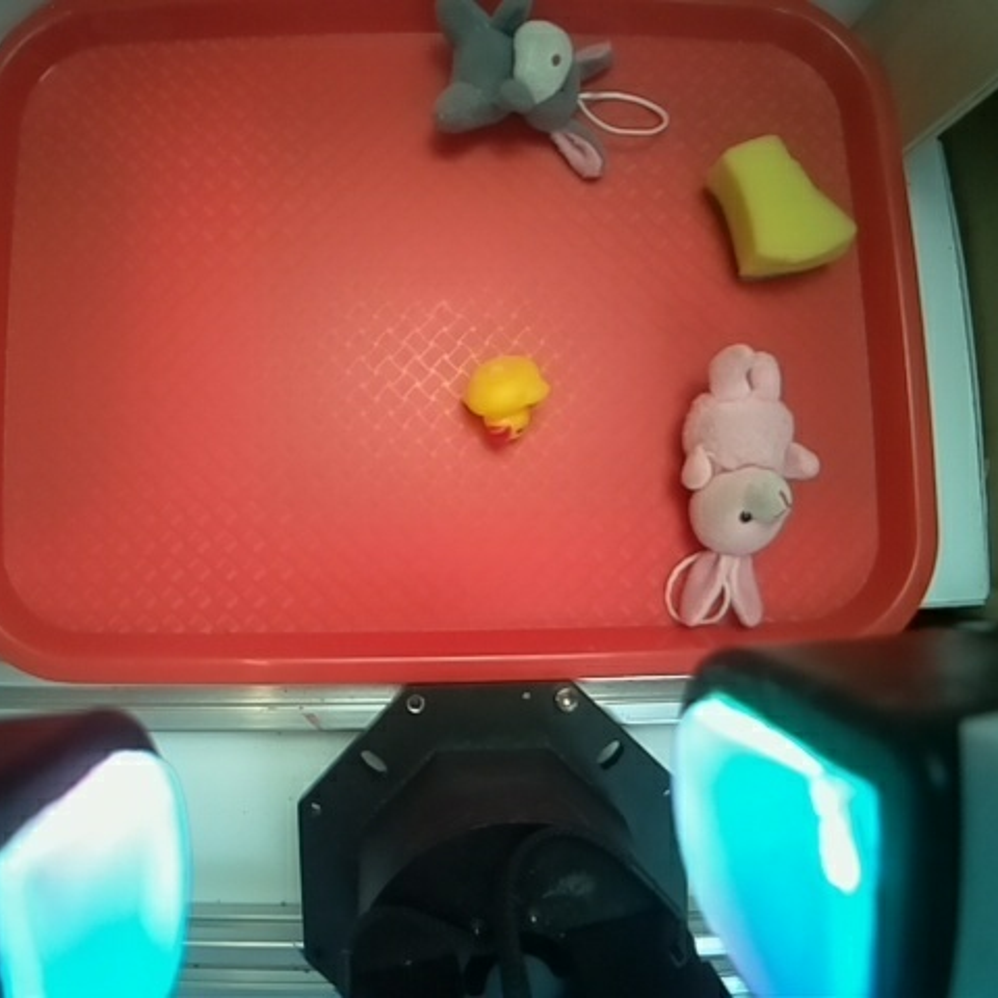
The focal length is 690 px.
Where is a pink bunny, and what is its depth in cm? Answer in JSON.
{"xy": [739, 475], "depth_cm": 26.1}
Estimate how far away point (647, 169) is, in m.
0.296
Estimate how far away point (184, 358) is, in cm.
29.0
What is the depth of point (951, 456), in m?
0.299
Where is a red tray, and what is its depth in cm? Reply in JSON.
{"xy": [223, 635], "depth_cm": 28.4}
